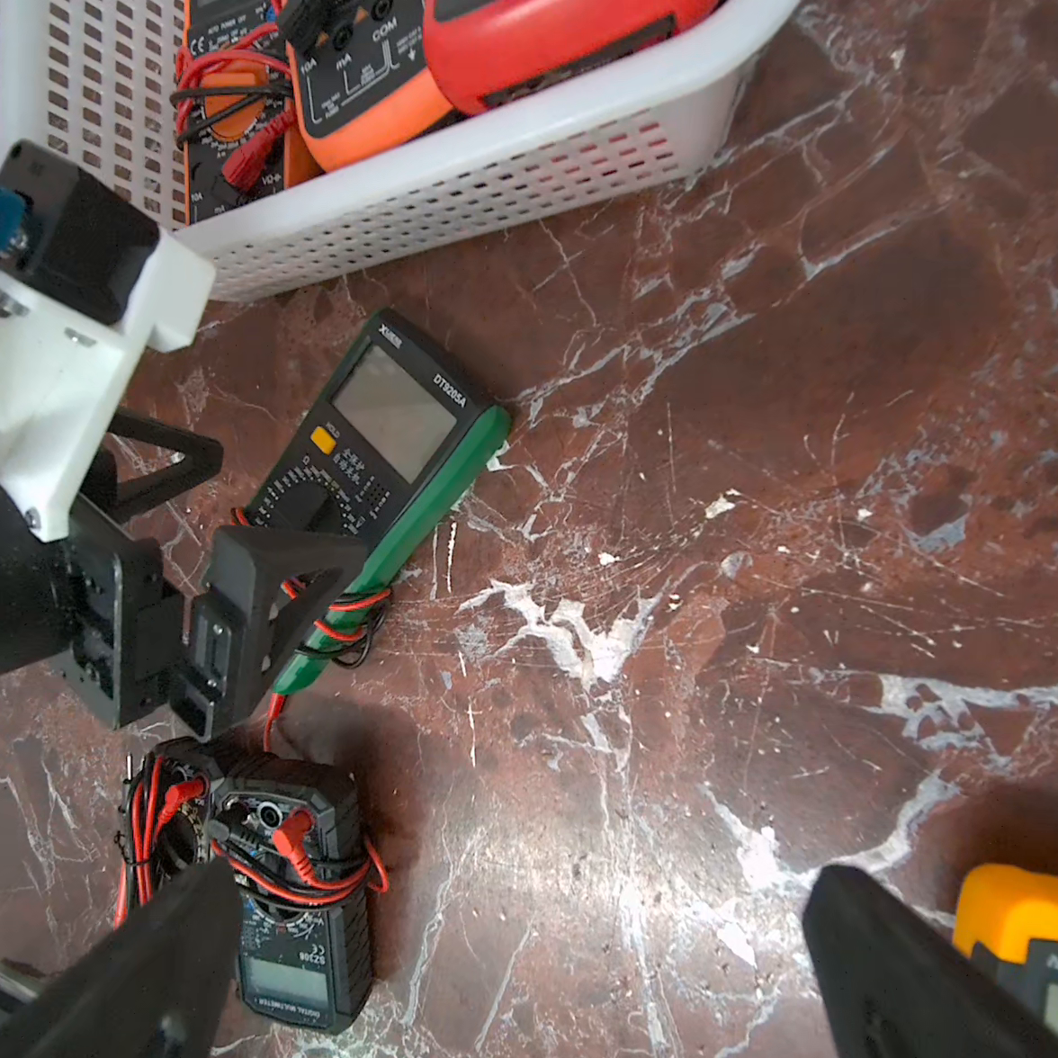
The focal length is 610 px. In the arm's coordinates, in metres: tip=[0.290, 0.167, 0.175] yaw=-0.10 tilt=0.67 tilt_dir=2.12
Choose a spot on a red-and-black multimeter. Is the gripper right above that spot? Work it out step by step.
Red-and-black multimeter: pixel (505, 47)
Where the gripper would land: (700, 698)
Error right in the picture ≈ -0.032 m
Error up in the picture ≈ 0.184 m
Picture right, in the arm's axes = (cos(yaw), sin(yaw)) = (cos(-0.10), sin(-0.10)) = (0.995, -0.100)
Picture up, in the arm's axes = (-sin(yaw), cos(yaw)) = (0.100, 0.995)
Move = error right × picture right + error up × picture up = -0.032 × (0.995, -0.100) + 0.184 × (0.100, 0.995) = (-0.013, 0.186) m
Goal = tip + move = (0.290, 0.167) + (-0.013, 0.186) = (0.277, 0.353) m
Length of the move = √((-0.013)² + 0.186²) = 0.186 m
Lined up (within 0.02 m)? 0.186 ≥ 0.02, so no
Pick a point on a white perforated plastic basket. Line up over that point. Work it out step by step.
White perforated plastic basket: pixel (469, 166)
Where the gripper would land: (700, 698)
Error right in the picture ≈ -0.048 m
Error up in the picture ≈ 0.159 m
Picture right, in the arm's axes = (cos(yaw), sin(yaw)) = (cos(-0.10), sin(-0.10)) = (0.995, -0.100)
Picture up, in the arm's axes = (-sin(yaw), cos(yaw)) = (0.100, 0.995)
Move = error right × picture right + error up × picture up = -0.048 × (0.995, -0.100) + 0.159 × (0.100, 0.995) = (-0.032, 0.163) m
Goal = tip + move = (0.290, 0.167) + (-0.032, 0.163) = (0.258, 0.330) m
Length of the move = √((-0.032)² + 0.163²) = 0.166 m
Lined up already (within 0.02 m)? 0.166 ≥ 0.02, so no
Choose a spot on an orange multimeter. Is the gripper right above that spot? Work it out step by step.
Orange multimeter: pixel (372, 103)
Where the gripper would land: (700, 698)
Error right in the picture ≈ -0.099 m
Error up in the picture ≈ 0.206 m
Picture right, in the arm's axes = (cos(yaw), sin(yaw)) = (cos(-0.10), sin(-0.10)) = (0.995, -0.100)
Picture up, in the arm's axes = (-sin(yaw), cos(yaw)) = (0.100, 0.995)
Move = error right × picture right + error up × picture up = -0.099 × (0.995, -0.100) + 0.206 × (0.100, 0.995) = (-0.078, 0.215) m
Goal = tip + move = (0.290, 0.167) + (-0.078, 0.215) = (0.212, 0.382) m
Length of the move = √((-0.078)² + 0.215²) = 0.229 m
Lined up (within 0.02 m)? 0.229 ≥ 0.02, so no
